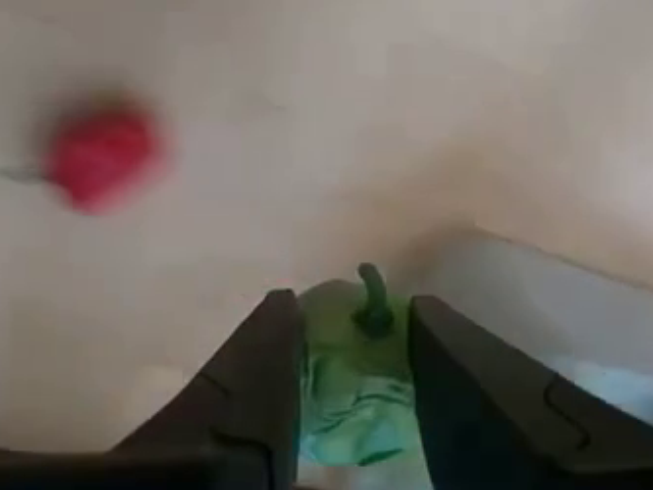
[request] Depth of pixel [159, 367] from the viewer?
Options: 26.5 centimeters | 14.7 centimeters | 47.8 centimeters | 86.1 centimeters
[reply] 26.5 centimeters
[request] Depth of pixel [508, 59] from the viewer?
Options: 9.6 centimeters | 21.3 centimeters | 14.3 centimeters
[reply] 21.3 centimeters
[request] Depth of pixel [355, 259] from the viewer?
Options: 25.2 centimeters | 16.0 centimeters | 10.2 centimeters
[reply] 25.2 centimeters
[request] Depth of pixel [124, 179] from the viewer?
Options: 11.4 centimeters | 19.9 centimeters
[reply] 19.9 centimeters
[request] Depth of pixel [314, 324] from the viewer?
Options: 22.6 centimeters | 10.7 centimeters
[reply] 10.7 centimeters
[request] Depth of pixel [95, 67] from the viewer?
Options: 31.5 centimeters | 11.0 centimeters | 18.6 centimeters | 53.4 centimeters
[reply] 18.6 centimeters
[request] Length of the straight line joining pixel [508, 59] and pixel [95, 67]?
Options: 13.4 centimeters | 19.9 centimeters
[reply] 13.4 centimeters
